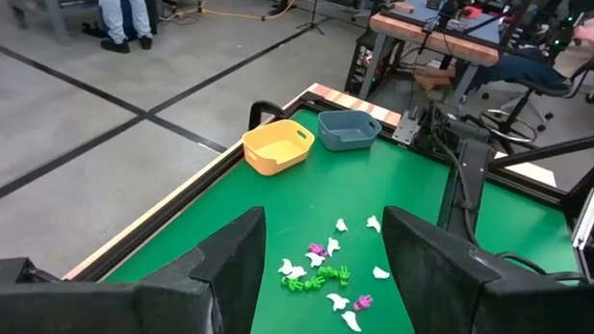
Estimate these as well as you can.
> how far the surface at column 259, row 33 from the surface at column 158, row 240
4.07 meters.
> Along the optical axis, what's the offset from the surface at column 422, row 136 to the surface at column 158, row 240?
-0.35 meters.
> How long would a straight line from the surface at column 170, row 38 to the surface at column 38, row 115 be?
1.81 meters.
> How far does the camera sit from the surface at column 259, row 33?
4.12 meters.
